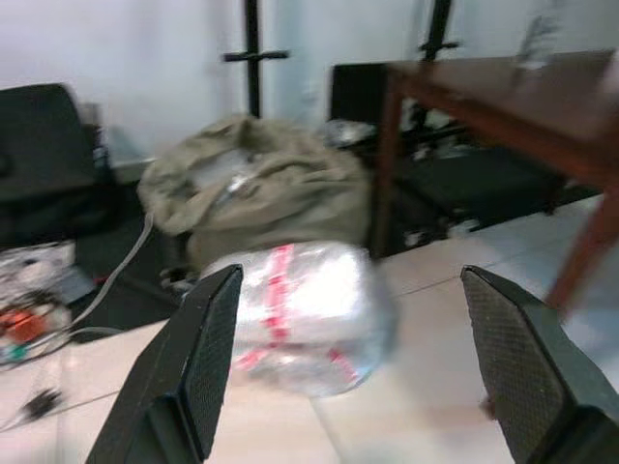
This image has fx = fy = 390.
Between the spot at pixel (185,336) and the spot at pixel (35,360), the one that lies farther from the camera is the spot at pixel (35,360).
Of the two, the spot at pixel (570,386) and the spot at pixel (264,362), the farther is the spot at pixel (264,362).
Comparing how far the spot at pixel (198,265) and the spot at pixel (249,189) are from the camera, the farther is the spot at pixel (198,265).
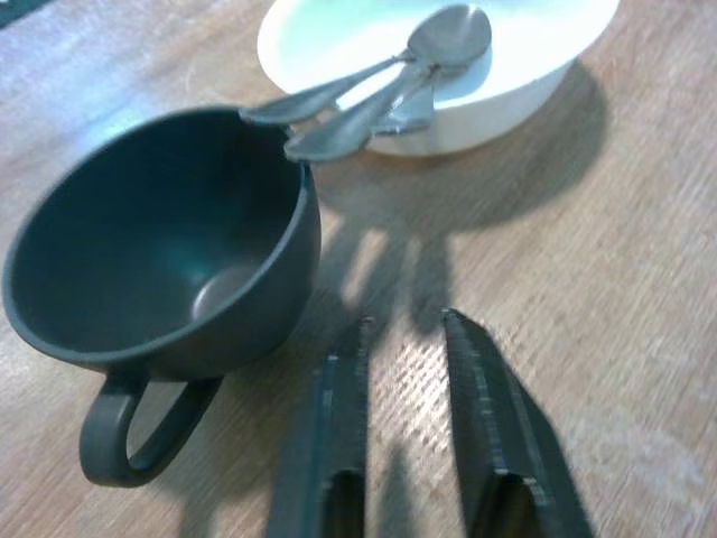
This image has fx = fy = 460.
Between the spot at pixel (396,397) and the spot at pixel (182,65), the one that lies farther from the camera is the spot at pixel (182,65).
Of the two, the spot at pixel (571,230) and the spot at pixel (585,114), the farther is the spot at pixel (585,114).
Comparing how far the spot at pixel (288,346) and the spot at pixel (416,36) are from the camera, the farther is the spot at pixel (416,36).
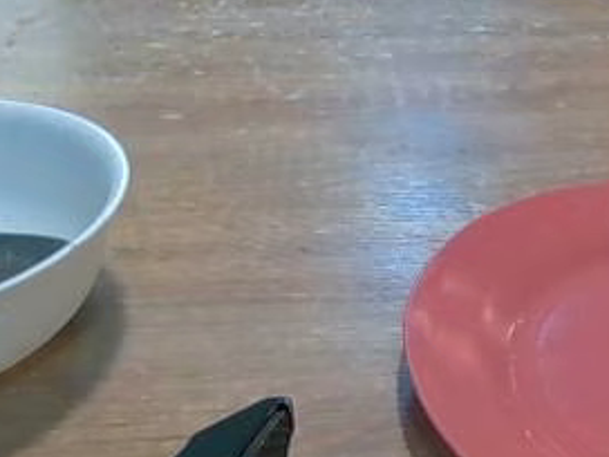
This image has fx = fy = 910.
Between the spot at pixel (375,408) and the spot at pixel (19,189), the one that lies farther from the camera is the spot at pixel (19,189).
Of the two, the spot at pixel (198,173) and the spot at pixel (66,366), the farther is the spot at pixel (198,173).
Comparing how far the spot at pixel (276,368) and the spot at pixel (507,191) are from the camera, the farther is the spot at pixel (507,191).
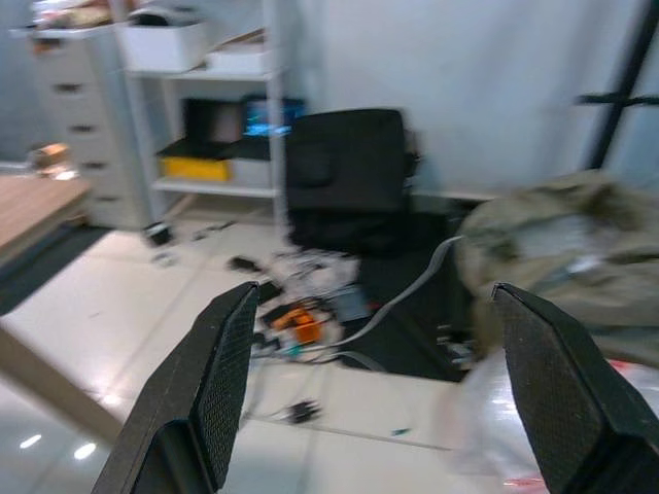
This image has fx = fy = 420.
Between the spot at pixel (305,393) and the spot at pixel (316,278), the one that lies farther from the camera is the spot at pixel (316,278).
Of the two, the spot at pixel (592,244) and the spot at pixel (173,431), the farther is the spot at pixel (592,244).
